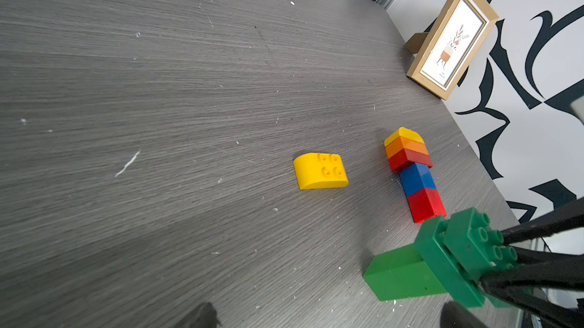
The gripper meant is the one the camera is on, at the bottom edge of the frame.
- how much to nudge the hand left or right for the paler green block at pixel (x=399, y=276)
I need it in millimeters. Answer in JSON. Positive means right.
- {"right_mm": 66}
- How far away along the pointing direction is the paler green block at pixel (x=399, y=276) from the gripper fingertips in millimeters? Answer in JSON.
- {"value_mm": 90}
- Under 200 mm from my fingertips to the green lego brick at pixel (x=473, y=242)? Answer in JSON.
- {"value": true}
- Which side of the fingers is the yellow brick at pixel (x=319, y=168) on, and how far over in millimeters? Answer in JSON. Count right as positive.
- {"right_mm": -5}
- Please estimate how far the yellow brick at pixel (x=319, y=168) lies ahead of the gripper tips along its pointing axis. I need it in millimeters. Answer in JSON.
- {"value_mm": 163}
